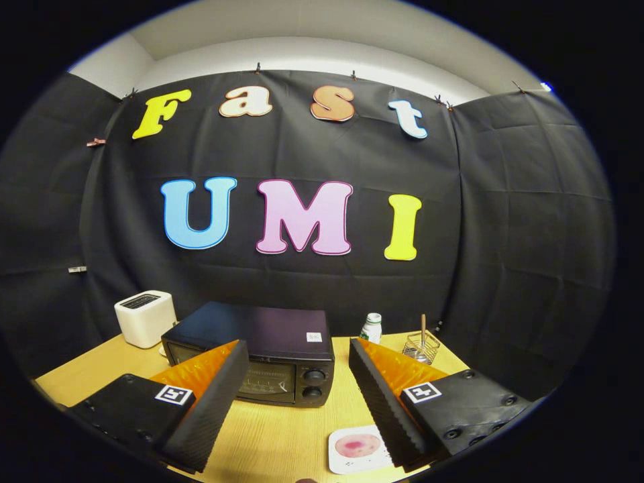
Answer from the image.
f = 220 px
The spot at x=452, y=298 sits 959mm from the camera.
The distance of the spot at x=440, y=134 from the spot at x=373, y=95 is about 435mm.
The depth at the spot at x=139, y=296 is 542mm.
The spot at x=135, y=322 sits 410mm from the camera.
The segment joining the spot at x=410, y=268 and the spot at x=135, y=322 has a length of 1054mm.
